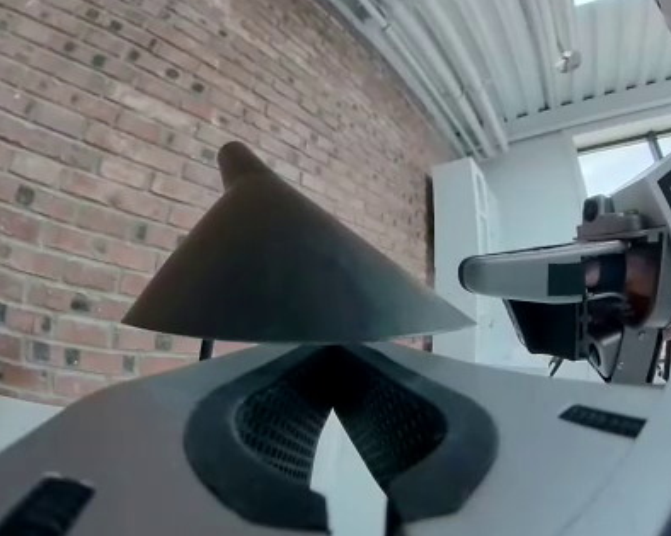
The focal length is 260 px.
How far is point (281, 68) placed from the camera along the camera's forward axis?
725 millimetres

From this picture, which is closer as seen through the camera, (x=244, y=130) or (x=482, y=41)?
(x=244, y=130)

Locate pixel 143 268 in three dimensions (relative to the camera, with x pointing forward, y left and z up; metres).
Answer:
(0.491, 0.417, -0.017)

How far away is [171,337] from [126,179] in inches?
14.65

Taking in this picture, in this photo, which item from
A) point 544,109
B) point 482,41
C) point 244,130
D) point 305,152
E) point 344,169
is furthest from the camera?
point 544,109

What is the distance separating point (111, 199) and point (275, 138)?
502mm

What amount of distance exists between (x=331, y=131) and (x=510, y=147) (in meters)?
2.414

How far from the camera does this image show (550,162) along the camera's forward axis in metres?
1.992

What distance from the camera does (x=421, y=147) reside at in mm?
1595

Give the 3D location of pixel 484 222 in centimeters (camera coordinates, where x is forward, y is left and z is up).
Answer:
(147.5, -93.5, 25.5)

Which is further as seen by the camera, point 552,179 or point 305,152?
point 552,179

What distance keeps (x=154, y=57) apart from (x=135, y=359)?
737mm

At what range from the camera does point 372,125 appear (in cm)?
114.9

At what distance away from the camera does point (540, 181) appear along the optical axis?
2057mm

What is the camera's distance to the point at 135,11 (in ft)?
1.136

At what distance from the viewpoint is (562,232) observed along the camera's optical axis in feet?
6.316

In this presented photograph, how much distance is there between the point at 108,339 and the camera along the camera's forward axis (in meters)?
0.440

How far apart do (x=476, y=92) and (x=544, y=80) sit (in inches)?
39.00

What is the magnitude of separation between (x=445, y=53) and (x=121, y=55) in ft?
6.447

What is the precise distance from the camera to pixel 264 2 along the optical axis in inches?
24.88

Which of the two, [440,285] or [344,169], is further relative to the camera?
[440,285]

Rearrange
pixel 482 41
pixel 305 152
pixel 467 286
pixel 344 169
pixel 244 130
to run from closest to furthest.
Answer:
pixel 467 286
pixel 244 130
pixel 305 152
pixel 344 169
pixel 482 41

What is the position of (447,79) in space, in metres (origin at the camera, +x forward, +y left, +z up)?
(1.389, -0.799, 1.266)
